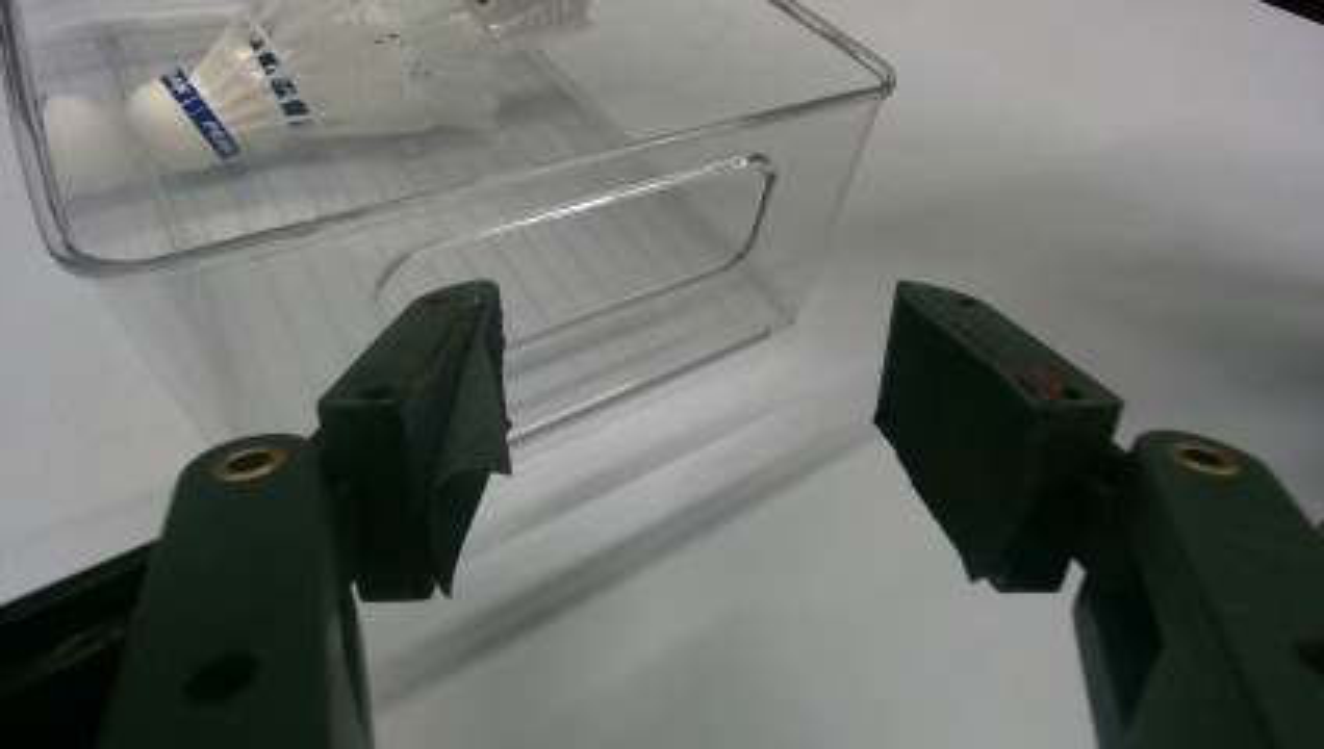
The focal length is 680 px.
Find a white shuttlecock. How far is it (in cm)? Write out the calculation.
Pixel: (323, 70)
Edge pixels: (130, 100), (547, 35)
Size in pixels = sqrt((547 - 130)^2 + (100 - 35)^2) = 422 px
Physical size ≈ 13.0 cm
Depth = focal length * physical size / size in pixels = 680 * 13.0 / 422 = 20.9 cm
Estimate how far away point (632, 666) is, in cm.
13.8
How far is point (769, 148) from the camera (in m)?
0.14
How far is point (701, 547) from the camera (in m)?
0.16
